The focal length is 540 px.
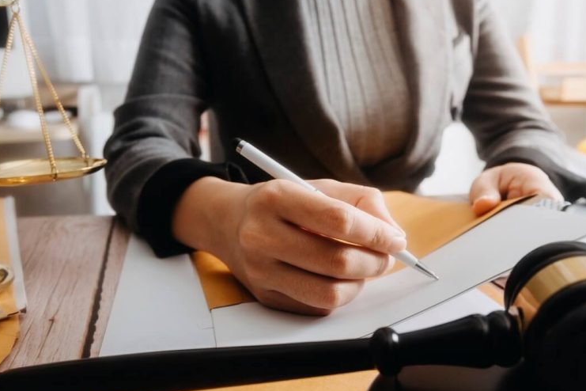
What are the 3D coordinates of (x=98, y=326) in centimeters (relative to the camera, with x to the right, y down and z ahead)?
(-13, 9, 36)

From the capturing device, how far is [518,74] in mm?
922

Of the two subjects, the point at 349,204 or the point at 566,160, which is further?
the point at 566,160

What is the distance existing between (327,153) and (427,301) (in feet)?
1.44

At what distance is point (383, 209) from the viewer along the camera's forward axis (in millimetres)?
377

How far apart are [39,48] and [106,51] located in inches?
6.6

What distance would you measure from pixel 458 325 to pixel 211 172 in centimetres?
33

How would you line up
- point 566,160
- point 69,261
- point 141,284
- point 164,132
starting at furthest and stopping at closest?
1. point 566,160
2. point 164,132
3. point 69,261
4. point 141,284

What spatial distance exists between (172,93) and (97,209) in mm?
898

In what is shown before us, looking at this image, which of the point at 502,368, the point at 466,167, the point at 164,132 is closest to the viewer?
the point at 502,368

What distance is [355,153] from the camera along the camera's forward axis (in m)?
0.83

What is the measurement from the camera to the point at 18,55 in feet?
4.31

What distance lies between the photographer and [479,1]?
92cm

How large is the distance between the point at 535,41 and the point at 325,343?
193cm

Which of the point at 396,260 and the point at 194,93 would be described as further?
the point at 194,93

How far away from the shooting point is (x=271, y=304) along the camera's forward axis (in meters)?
0.38

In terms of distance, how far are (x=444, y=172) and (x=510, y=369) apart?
1.79m

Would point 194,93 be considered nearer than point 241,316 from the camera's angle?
No

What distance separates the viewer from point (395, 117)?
2.69 ft

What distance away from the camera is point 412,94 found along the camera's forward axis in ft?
2.62

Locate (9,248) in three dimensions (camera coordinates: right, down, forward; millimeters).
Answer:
(-276, 52, 530)

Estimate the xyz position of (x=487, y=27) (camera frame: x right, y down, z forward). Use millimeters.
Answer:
(336, -290, 934)

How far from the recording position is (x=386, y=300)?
36 centimetres
